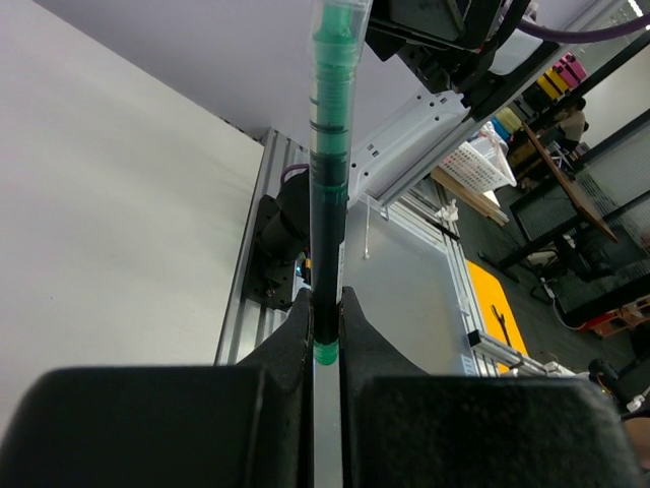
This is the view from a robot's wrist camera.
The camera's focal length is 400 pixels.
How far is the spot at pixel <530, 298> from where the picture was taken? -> 353.4 cm.
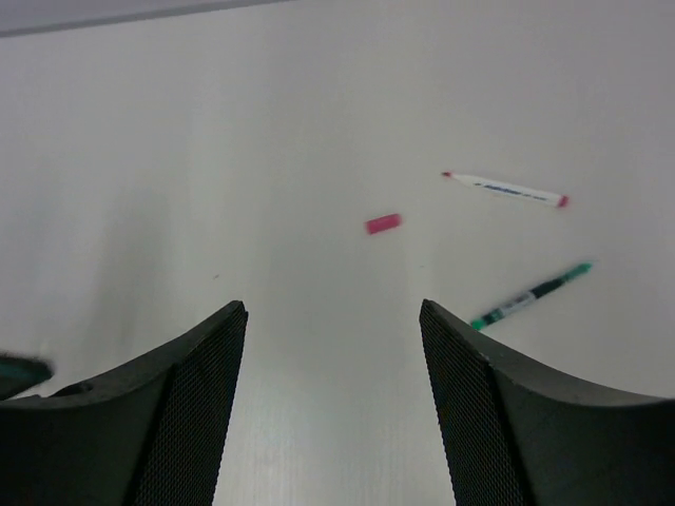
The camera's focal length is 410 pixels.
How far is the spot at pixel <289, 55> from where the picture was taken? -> 48.8 cm.
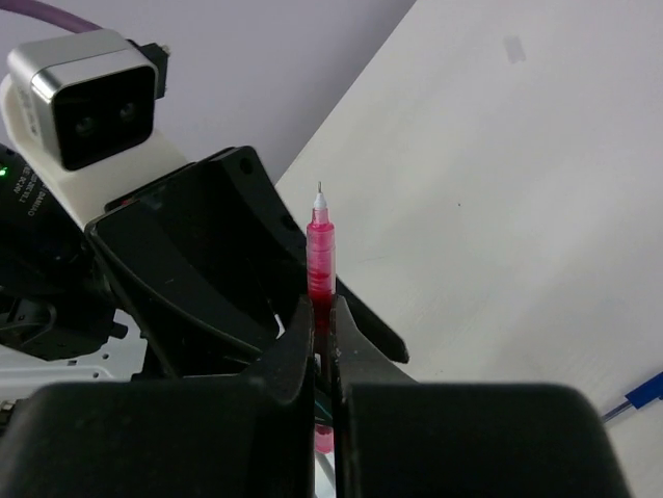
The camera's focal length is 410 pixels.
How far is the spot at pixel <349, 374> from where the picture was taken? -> 8.0 cm.
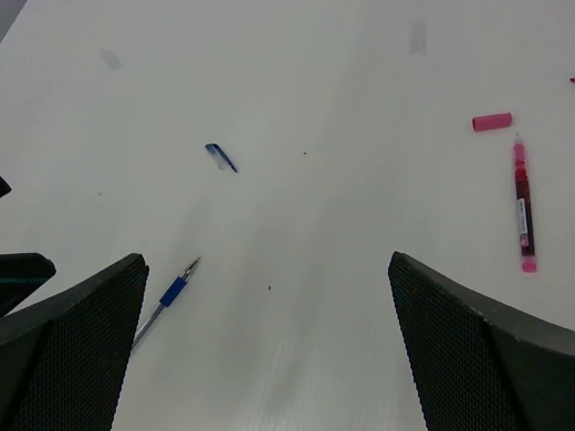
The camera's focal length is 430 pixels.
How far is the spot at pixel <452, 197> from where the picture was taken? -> 37.4 cm.
